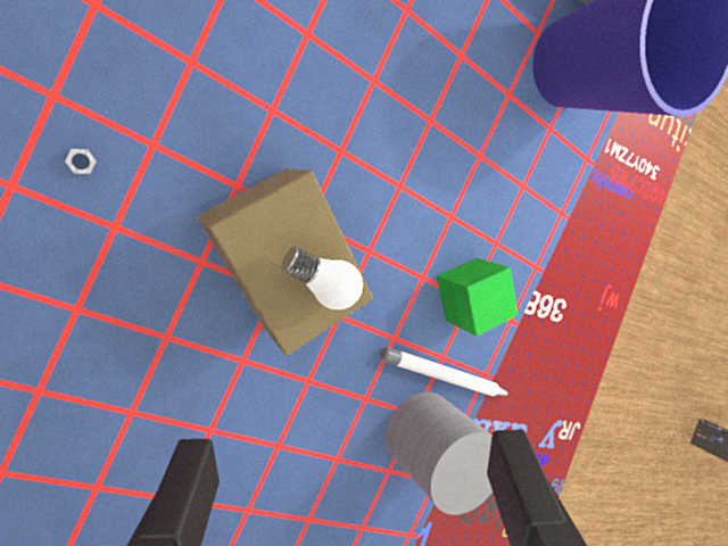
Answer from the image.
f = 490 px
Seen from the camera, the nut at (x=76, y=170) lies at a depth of 7.8 inches.
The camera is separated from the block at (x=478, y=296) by 10.6 inches.
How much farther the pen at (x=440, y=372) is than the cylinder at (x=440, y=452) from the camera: 1.6 inches.
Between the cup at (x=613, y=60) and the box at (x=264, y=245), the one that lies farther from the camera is the cup.
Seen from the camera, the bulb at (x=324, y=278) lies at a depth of 7.8 inches.
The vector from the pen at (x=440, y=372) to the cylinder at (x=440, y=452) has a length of 2.1 inches.
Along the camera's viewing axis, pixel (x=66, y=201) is 8.0 inches out.
